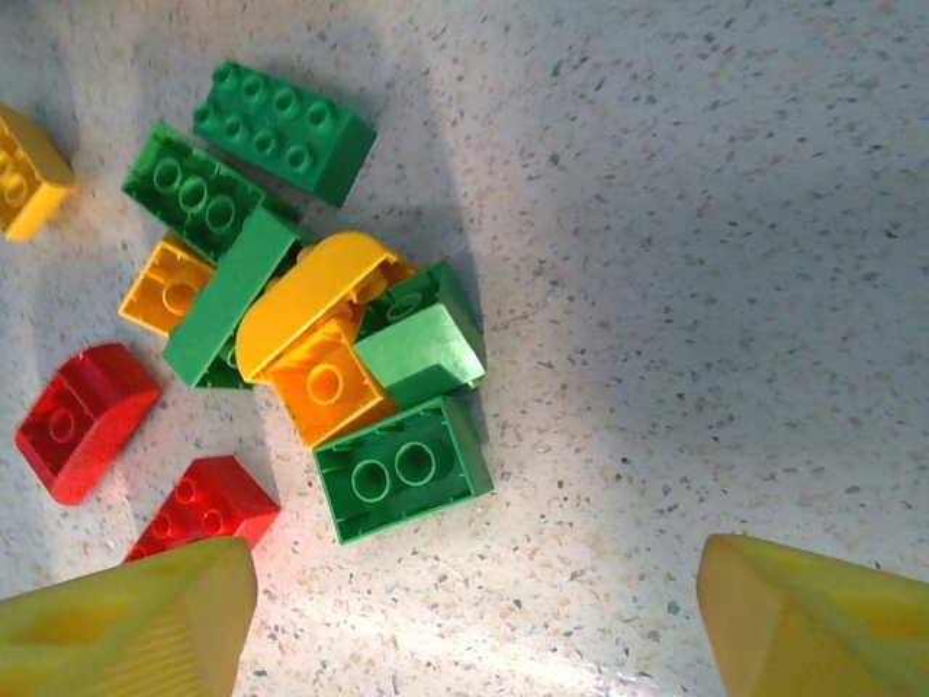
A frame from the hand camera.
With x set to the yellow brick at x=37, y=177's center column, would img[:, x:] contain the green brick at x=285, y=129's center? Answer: Yes
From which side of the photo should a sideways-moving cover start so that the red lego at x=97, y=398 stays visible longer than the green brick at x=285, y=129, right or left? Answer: Right
